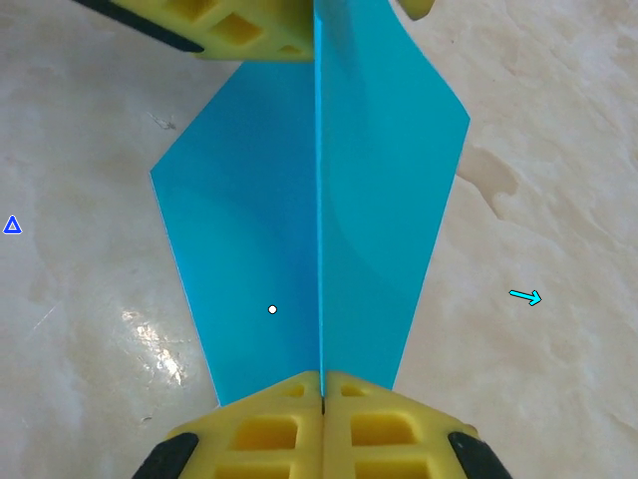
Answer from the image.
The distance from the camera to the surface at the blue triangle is 0.109 meters.
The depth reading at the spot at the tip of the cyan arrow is 0.150 meters.
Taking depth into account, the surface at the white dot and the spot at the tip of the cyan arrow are 0.103 meters apart.
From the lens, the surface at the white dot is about 0.120 meters away.
